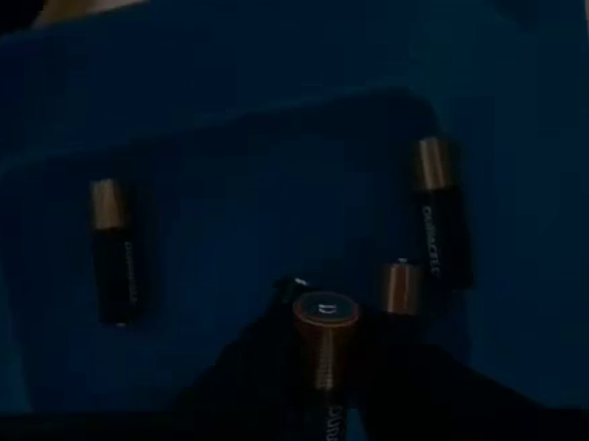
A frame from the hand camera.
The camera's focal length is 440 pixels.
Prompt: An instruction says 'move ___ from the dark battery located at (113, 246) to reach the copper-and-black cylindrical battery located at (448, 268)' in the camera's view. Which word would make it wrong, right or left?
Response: left

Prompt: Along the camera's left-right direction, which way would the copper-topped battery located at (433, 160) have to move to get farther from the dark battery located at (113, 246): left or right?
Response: right

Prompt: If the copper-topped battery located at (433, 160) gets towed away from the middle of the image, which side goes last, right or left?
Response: left

